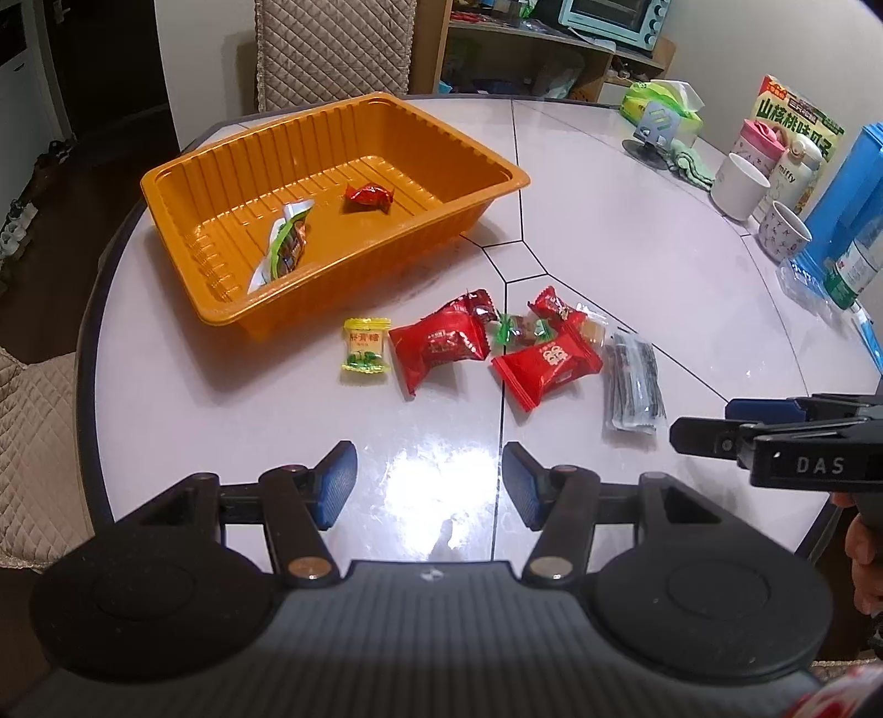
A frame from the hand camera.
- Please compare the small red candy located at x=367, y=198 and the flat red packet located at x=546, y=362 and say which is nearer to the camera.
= flat red packet
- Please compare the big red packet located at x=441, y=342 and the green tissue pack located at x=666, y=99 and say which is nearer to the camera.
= big red packet
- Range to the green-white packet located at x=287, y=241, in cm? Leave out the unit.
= 29.0
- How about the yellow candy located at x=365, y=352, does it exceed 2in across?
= No
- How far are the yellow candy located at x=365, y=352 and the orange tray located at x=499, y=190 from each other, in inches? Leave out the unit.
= 6.4
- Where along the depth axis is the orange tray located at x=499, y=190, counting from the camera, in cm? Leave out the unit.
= 30.3
